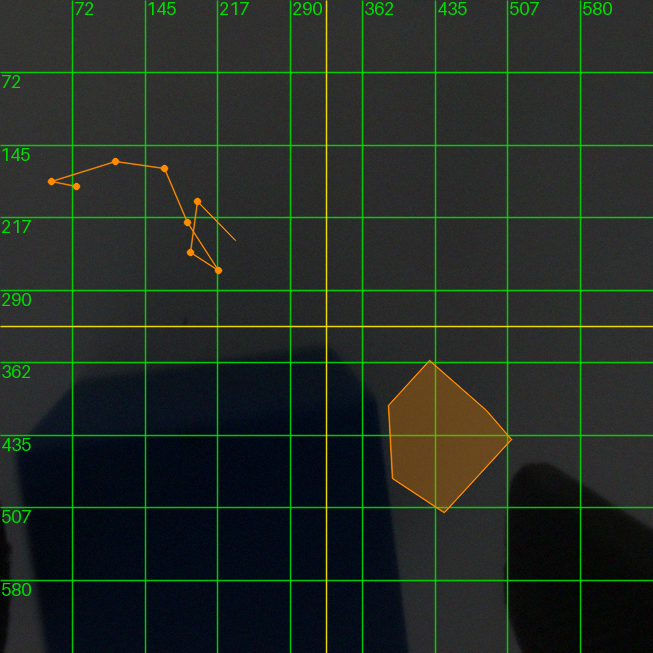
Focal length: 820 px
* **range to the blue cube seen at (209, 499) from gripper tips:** 14 mm
